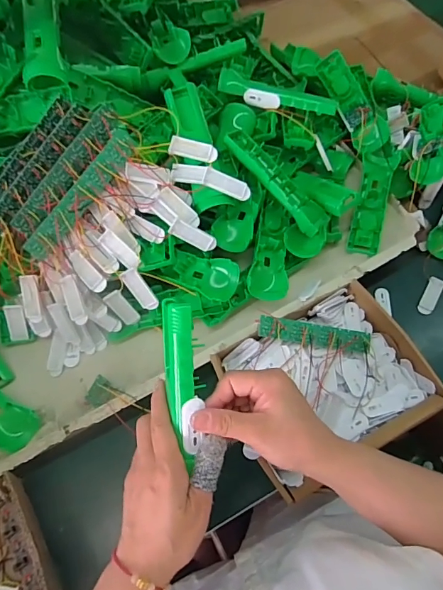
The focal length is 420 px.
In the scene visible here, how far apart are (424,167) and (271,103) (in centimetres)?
22.5

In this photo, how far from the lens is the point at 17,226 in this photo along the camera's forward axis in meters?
0.48

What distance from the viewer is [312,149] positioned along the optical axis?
59.2cm

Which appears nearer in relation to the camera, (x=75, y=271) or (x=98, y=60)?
(x=75, y=271)

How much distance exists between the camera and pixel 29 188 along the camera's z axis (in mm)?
484

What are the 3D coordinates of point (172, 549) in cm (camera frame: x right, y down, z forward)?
(-3.5, 18.1, 29.1)

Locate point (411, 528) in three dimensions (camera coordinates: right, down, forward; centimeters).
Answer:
(14.2, 17.5, 29.6)

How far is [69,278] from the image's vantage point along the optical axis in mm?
493

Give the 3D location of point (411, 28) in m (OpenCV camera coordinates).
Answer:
(0.324, -0.451, 0.736)

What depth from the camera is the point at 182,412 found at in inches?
12.94

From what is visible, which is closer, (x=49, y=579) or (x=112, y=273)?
(x=49, y=579)

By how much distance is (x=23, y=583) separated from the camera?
1.302ft

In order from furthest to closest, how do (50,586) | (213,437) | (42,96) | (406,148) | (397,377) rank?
(406,148)
(42,96)
(397,377)
(50,586)
(213,437)

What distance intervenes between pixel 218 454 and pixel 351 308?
0.28 m

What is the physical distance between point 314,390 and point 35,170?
0.39 meters

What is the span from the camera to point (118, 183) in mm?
502

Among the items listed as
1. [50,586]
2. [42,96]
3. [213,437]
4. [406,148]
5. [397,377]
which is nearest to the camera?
[213,437]

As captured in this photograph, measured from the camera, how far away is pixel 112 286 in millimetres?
493

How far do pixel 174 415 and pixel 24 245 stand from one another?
0.941 ft

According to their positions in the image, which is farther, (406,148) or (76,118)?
(406,148)

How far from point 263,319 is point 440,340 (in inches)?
9.79

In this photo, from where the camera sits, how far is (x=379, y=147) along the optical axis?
599mm

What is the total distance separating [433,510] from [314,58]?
621 millimetres
